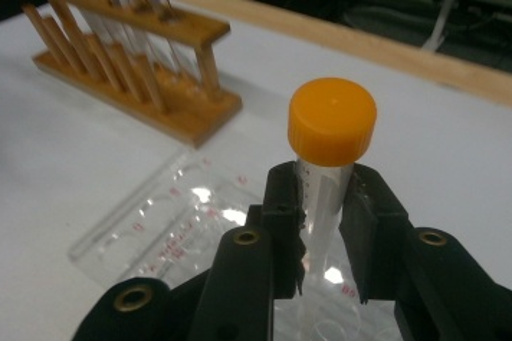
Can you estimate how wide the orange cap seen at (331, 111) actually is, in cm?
1.6 cm.

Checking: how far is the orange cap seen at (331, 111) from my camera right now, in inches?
2.3 in.

